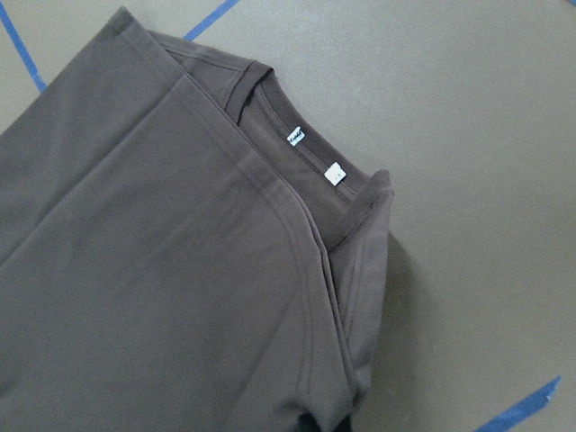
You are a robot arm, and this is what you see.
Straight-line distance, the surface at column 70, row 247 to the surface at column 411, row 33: 35 centimetres.
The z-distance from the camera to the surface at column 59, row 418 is 34 centimetres.
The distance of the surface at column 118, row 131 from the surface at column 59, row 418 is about 25 centimetres.
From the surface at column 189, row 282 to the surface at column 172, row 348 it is 5 centimetres.
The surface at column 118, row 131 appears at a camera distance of 39 centimetres.
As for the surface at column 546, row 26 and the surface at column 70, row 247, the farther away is the surface at column 70, row 247.
